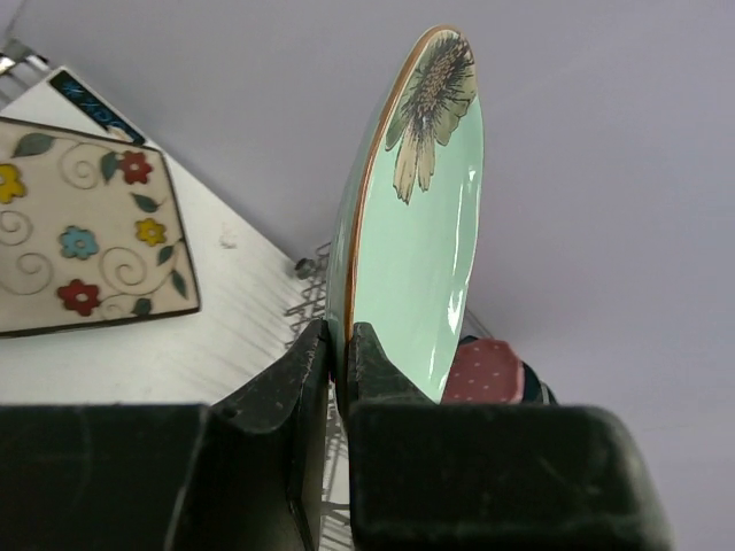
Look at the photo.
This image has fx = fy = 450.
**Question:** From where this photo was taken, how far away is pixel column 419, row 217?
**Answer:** 0.182m

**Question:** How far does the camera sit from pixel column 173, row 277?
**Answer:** 0.513m

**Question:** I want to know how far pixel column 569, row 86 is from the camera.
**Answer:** 0.454m

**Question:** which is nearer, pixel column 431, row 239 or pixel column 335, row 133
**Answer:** pixel column 431, row 239

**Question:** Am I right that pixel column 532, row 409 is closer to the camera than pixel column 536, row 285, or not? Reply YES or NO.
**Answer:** YES

